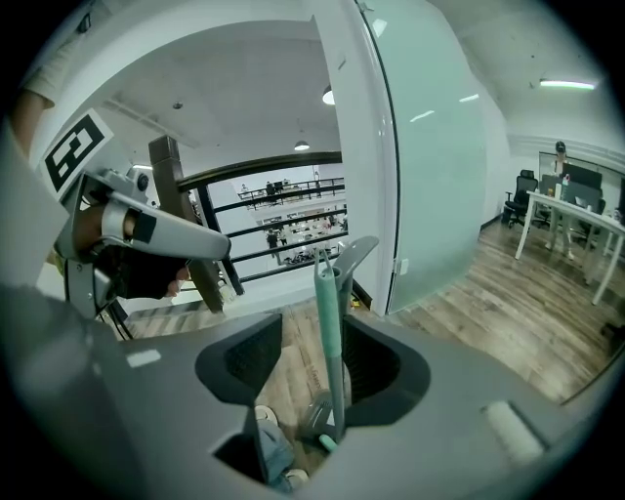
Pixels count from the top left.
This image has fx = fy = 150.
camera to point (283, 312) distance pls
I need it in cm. 96
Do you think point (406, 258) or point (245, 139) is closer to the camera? point (406, 258)
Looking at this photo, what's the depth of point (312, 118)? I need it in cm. 411
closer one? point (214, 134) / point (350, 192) point (350, 192)
